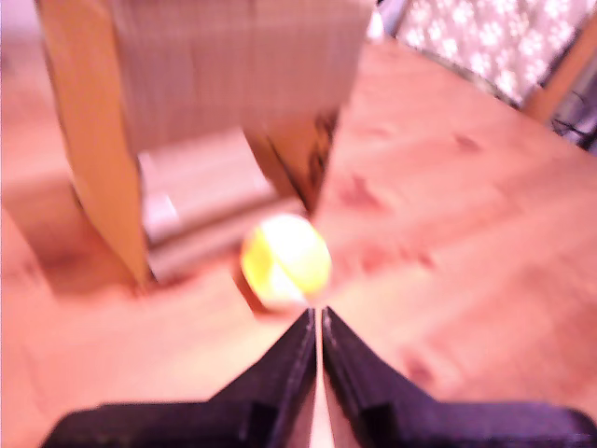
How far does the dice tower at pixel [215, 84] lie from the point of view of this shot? 8.2 in.
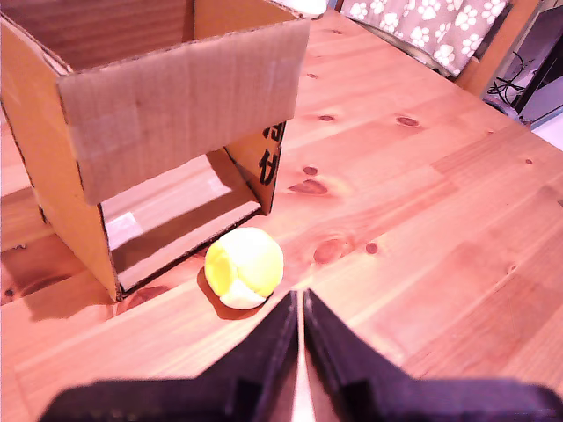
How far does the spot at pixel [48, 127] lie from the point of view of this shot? 7.6 in.
